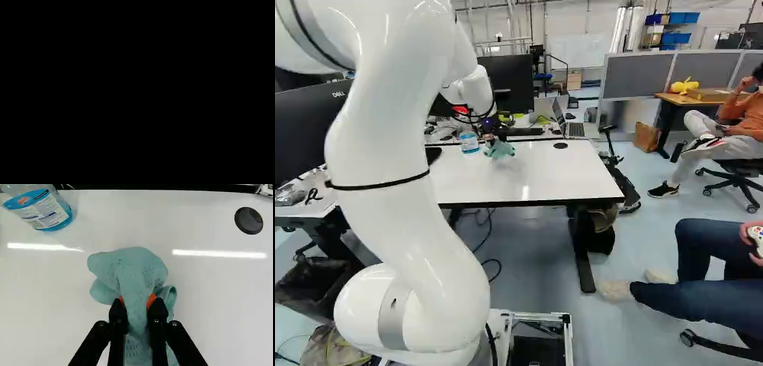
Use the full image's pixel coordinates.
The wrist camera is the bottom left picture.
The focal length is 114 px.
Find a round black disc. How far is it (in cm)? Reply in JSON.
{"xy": [248, 220], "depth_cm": 32.5}
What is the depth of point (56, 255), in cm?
31.2
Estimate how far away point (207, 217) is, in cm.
32.9
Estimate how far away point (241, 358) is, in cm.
27.2
